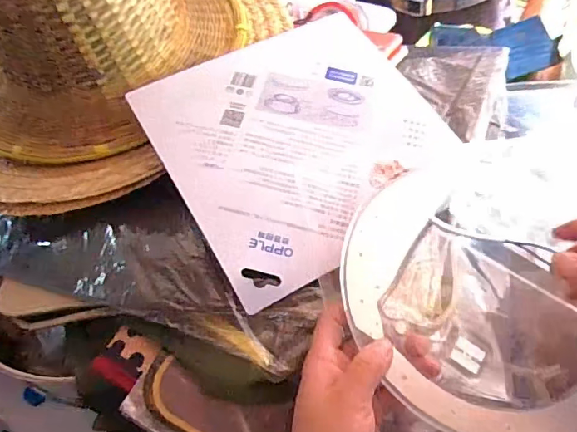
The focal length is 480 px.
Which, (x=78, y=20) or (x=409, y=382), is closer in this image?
(x=409, y=382)

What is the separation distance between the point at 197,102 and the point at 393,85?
0.194 meters

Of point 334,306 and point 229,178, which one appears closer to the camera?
point 334,306

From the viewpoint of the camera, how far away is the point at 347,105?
1.527 ft

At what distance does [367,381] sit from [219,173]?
0.212 metres

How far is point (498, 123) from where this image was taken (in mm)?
507

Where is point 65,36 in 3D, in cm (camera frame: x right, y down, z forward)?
(-20.8, -16.7, 44.9)

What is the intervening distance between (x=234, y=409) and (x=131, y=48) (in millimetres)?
355

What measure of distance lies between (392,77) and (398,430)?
1.070 ft

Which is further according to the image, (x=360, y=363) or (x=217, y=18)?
(x=217, y=18)

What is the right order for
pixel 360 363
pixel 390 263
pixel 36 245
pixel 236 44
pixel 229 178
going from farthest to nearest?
pixel 236 44 → pixel 36 245 → pixel 229 178 → pixel 390 263 → pixel 360 363

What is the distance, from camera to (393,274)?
360 mm

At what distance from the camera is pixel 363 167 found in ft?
1.415

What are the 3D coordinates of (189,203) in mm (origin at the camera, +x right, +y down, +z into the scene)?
(-82, -11, 401)

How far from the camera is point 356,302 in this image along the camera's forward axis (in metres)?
0.347

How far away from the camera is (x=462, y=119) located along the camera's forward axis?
478 millimetres

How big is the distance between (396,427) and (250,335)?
0.123 metres

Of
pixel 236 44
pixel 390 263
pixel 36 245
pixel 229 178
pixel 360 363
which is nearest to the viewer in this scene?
pixel 360 363

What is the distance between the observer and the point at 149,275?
0.393m

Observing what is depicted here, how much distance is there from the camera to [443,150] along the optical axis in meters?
0.449

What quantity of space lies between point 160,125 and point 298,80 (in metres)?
0.143

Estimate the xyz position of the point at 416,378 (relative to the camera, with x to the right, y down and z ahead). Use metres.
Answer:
(0.086, 0.110, 0.325)

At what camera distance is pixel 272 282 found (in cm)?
37.5
